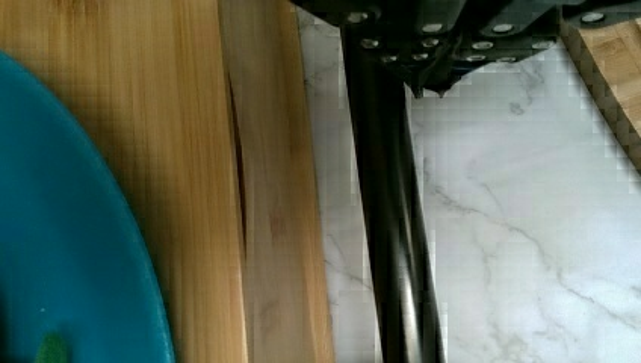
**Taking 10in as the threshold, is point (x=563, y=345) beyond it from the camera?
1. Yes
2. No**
2. No

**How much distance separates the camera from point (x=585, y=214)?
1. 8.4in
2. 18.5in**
1. 8.4in

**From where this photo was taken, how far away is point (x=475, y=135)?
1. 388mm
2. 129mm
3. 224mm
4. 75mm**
3. 224mm

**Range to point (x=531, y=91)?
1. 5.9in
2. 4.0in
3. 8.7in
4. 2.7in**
3. 8.7in

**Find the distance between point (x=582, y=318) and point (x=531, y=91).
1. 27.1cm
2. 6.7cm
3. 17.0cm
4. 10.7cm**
4. 10.7cm

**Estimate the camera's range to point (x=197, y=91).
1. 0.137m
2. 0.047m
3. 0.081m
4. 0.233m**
1. 0.137m

